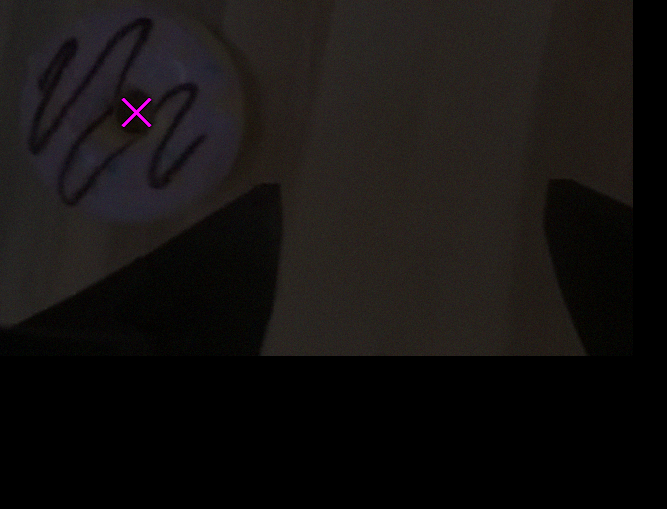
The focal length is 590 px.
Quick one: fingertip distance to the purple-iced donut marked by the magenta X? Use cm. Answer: 15
